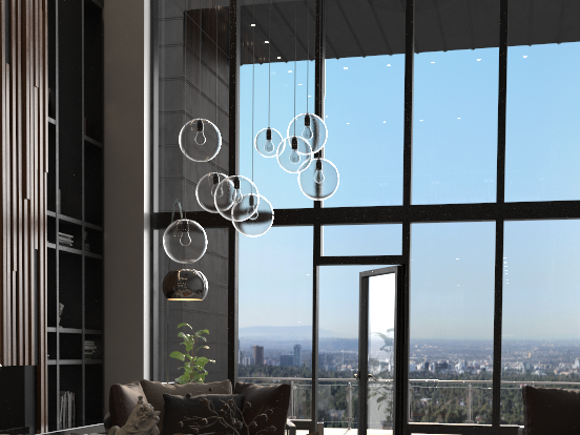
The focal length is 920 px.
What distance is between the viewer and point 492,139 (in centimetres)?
882

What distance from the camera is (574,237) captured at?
8.50 m

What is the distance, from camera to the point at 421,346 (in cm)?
868

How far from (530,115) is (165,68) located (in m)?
3.61

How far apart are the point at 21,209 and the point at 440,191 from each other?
12.5 ft

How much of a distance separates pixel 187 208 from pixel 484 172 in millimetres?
2931

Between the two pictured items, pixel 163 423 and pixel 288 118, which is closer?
pixel 163 423

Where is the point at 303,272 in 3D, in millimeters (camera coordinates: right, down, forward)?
(129, 539, 9061)

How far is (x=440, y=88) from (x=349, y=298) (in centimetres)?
1802

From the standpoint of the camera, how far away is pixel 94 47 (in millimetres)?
9569

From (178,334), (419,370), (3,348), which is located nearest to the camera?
(3,348)

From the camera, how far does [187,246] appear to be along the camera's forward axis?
4.92m

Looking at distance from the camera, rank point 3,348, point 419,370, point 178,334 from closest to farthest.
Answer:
point 3,348, point 419,370, point 178,334

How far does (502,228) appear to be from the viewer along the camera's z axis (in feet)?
28.1

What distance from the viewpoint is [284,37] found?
372 inches

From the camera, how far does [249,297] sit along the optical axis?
9.15m

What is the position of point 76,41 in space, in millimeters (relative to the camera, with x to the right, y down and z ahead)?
(-2009, -1614, 9120)

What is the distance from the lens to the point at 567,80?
8728 millimetres

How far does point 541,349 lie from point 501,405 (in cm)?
63

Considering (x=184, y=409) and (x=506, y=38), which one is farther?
(x=506, y=38)

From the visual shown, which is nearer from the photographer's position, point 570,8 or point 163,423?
point 163,423

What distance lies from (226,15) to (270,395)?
13.9 ft

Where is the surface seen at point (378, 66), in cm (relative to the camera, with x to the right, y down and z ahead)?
(84, -139, 917)
